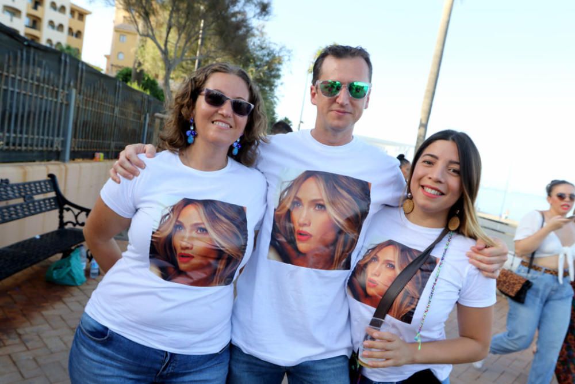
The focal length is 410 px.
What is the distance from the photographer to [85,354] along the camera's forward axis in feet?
5.64

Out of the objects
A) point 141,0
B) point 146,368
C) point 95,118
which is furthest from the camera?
point 141,0

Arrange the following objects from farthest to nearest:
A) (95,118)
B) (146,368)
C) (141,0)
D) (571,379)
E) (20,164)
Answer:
1. (141,0)
2. (95,118)
3. (20,164)
4. (571,379)
5. (146,368)

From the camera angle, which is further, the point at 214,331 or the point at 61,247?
the point at 61,247

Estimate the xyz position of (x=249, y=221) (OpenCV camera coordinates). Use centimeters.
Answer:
(-18, 14, 190)

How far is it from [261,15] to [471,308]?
19262 mm

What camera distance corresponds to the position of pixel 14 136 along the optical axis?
5.25 meters

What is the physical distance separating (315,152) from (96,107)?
7.02 metres

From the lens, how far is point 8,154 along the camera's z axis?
5.12m

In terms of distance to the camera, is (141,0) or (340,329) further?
(141,0)

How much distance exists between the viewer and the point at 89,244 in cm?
207

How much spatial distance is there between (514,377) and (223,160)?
4.48 meters

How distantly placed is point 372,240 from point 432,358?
58 cm

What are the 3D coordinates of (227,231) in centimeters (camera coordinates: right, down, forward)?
(-26, 17, 181)

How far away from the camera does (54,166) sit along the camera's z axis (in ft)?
19.2

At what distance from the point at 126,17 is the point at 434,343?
64.3ft

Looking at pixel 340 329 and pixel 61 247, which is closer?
pixel 340 329

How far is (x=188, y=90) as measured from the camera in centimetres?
200

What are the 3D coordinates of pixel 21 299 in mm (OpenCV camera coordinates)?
(-2740, 1108, 4211)

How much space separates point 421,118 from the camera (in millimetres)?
8758

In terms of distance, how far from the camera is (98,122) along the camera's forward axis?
8078mm

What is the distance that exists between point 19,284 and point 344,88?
4.41 metres

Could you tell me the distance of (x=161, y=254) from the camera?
1.73 metres
